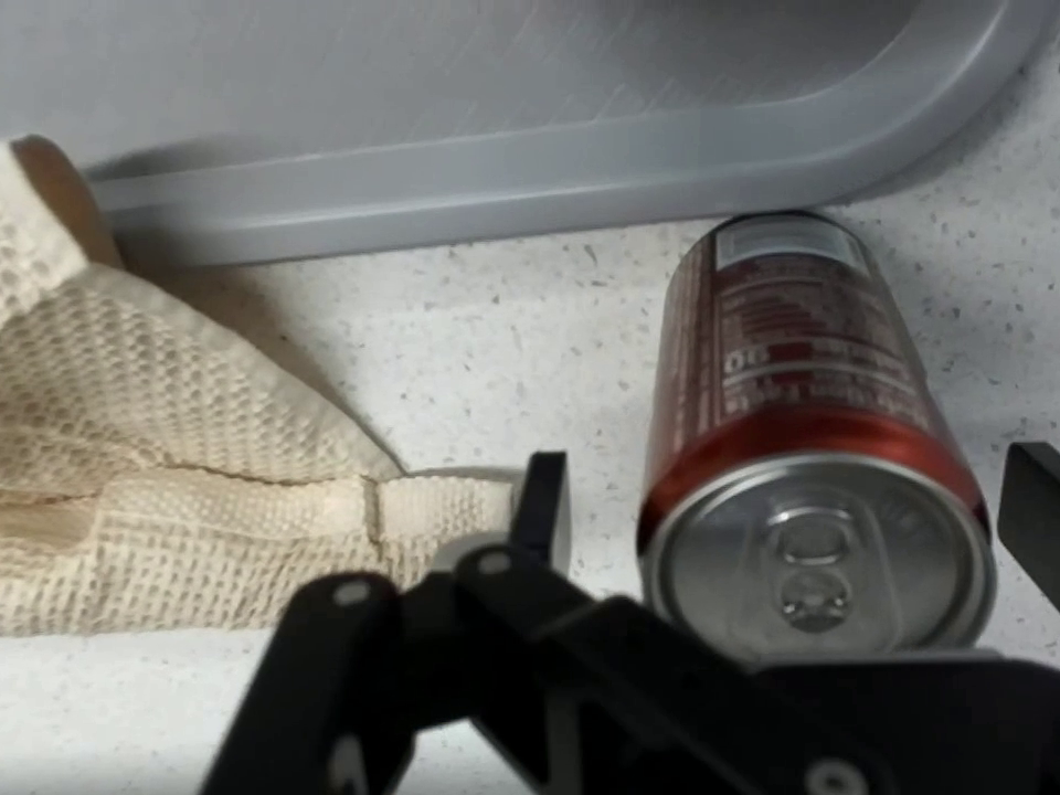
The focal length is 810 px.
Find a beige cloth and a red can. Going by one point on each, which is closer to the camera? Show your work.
Beige cloth: pixel (154, 484), depth ≈ 23.5 cm
Red can: pixel (816, 539), depth ≈ 12.7 cm
Compare the depths: 12.7 < 23.5
Answer: red can
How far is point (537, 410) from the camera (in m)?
0.238
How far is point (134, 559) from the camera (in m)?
0.224
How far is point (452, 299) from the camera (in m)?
0.221
